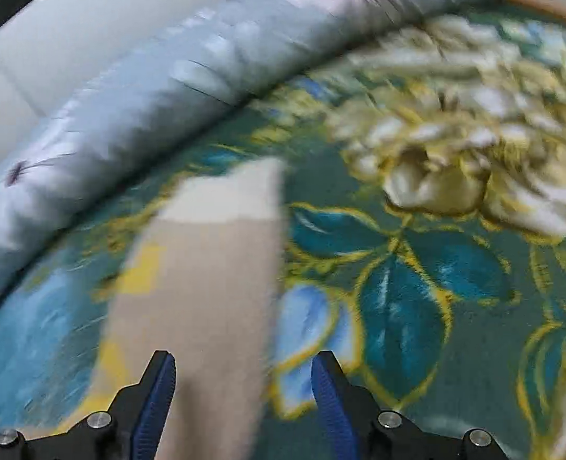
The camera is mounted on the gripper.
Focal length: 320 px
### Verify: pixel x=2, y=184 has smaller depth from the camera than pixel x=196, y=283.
No.

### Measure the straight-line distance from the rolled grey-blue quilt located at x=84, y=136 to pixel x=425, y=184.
304 millimetres.

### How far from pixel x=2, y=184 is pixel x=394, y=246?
444 millimetres.

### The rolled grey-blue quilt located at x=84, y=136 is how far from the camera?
272 millimetres.

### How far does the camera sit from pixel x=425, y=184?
171 millimetres.

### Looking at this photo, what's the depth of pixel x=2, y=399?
169 millimetres.

